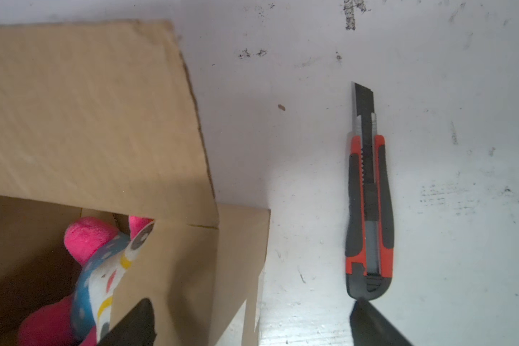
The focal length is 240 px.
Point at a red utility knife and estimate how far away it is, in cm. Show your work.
Pixel: (369, 203)
Edge pixels: (348, 191), (389, 192)
Span in pixels = sqrt((389 - 348)^2 + (192 - 191)^2) = 41 px
Physical span ≈ 3.6 cm
Depth = focal length * physical span / span in pixels = 240 * 3.6 / 41 = 21.1 cm
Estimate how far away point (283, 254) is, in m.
0.244
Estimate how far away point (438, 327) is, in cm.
21.2
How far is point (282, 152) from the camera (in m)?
0.257
